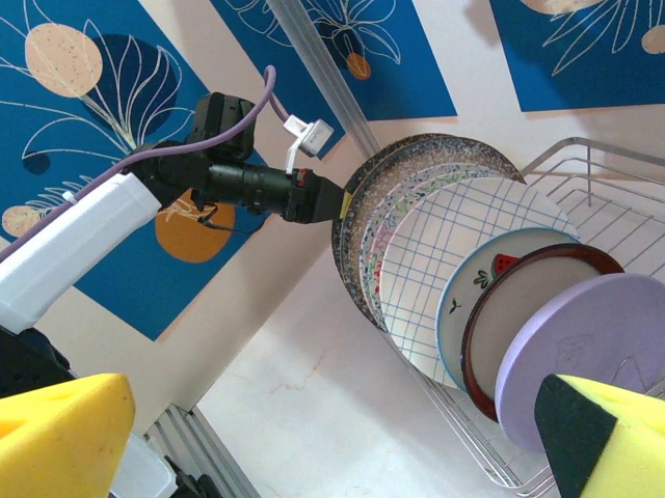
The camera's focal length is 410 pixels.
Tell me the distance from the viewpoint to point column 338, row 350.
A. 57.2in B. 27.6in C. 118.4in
B

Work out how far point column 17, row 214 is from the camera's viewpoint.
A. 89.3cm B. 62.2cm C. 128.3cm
B

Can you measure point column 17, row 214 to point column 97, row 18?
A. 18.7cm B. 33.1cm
B

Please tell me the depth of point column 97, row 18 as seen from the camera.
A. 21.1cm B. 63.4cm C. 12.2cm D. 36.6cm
B

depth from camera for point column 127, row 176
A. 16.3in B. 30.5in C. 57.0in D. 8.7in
A

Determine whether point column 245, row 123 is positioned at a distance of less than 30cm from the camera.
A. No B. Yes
A

